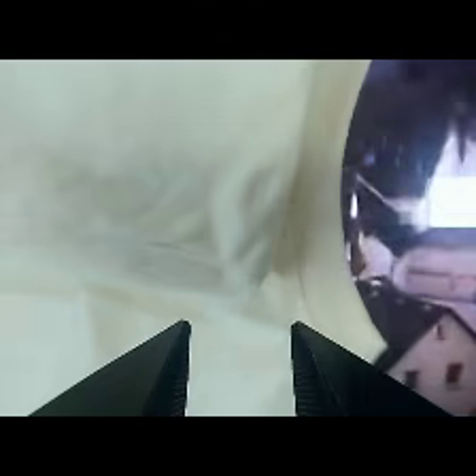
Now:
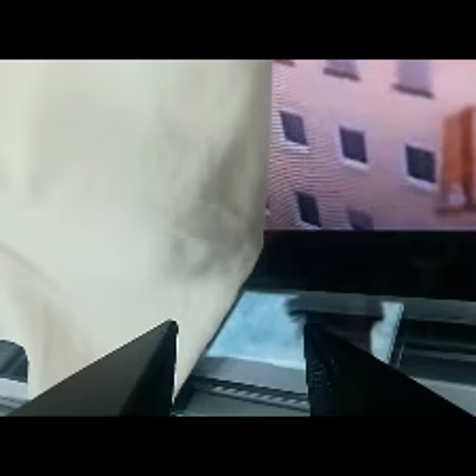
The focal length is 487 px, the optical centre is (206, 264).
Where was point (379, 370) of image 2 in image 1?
on the gripper
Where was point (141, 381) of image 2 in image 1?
on the gripper
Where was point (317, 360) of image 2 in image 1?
on the gripper
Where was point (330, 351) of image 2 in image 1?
on the gripper
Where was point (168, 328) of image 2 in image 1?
on the gripper
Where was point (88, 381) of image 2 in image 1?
on the gripper
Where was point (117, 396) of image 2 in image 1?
on the gripper
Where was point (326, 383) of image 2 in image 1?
on the gripper
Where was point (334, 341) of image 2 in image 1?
on the gripper
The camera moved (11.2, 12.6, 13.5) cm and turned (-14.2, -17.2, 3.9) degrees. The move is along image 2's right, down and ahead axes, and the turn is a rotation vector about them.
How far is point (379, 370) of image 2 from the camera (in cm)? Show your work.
Match in image 1: it moves with the camera, so can't triangulate
Depth by eye ~ 12.3 cm
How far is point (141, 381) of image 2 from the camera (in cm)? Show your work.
Match in image 1: it moves with the camera, so can't triangulate
Depth by eye ~ 12.6 cm
